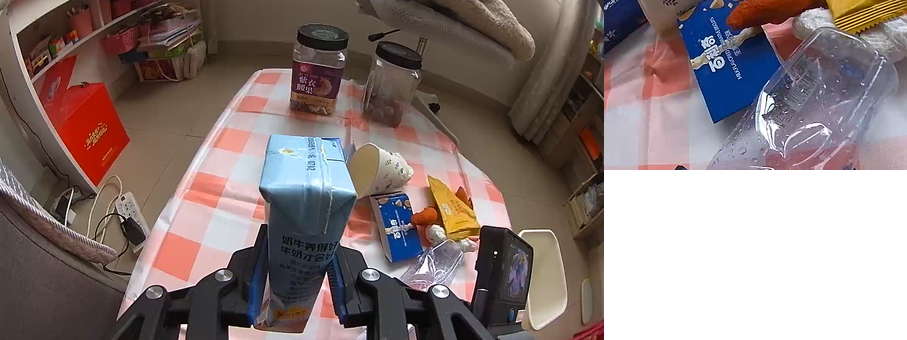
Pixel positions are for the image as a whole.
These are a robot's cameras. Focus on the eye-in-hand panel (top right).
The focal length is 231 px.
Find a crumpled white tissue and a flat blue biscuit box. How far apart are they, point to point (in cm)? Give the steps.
Crumpled white tissue: pixel (897, 35), depth: about 10.5 cm
Flat blue biscuit box: pixel (729, 57), depth: about 14.0 cm
Gap across the image: about 9.4 cm
Depth gap = 14.0 - 10.5 = 3.5 cm
Total distance = sqrt(gap across the image^2 + depth gap^2) = sqrt(9.4^2 + 3.5^2) = 10.0 cm
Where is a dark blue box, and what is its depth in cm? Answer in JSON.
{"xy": [612, 24], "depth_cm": 19.2}
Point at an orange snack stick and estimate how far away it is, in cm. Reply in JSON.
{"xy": [778, 5], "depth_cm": 13.3}
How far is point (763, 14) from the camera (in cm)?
13.2
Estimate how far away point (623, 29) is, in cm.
20.5
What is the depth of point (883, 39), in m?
0.109
